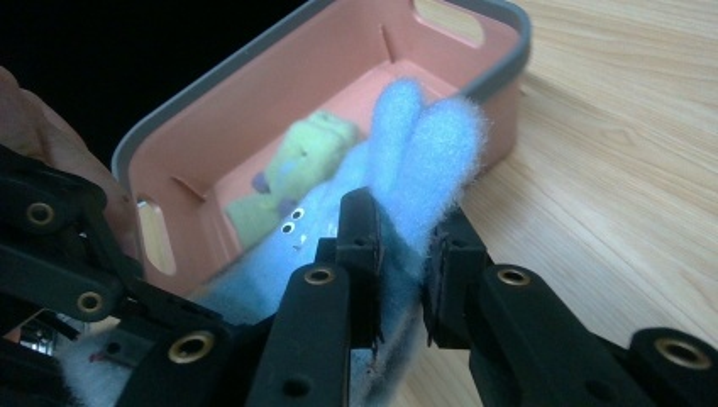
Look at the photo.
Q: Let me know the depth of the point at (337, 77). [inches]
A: 13.9 in, roughly.
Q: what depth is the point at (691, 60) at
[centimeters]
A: Somewhere near 25.3 cm.
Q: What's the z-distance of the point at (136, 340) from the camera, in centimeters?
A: 8.7 cm.
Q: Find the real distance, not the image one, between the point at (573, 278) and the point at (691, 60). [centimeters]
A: My estimate is 18.5 cm.
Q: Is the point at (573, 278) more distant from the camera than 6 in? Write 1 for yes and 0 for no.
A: 1
